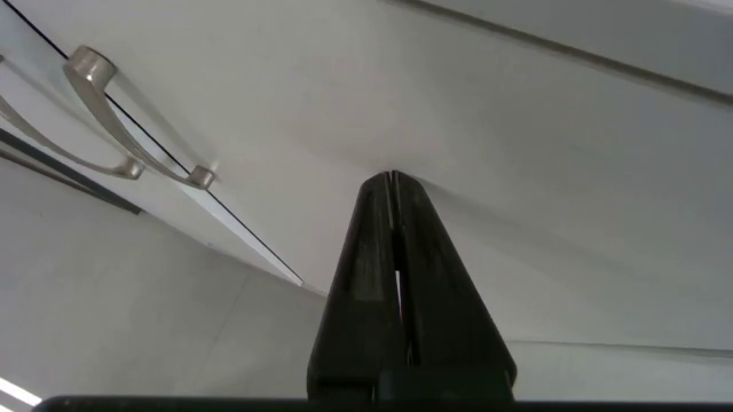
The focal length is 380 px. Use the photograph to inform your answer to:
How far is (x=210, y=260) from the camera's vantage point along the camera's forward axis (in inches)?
31.90

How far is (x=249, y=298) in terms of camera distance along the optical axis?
2.552 ft

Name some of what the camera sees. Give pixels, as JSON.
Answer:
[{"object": "handles", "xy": [103, 74]}]
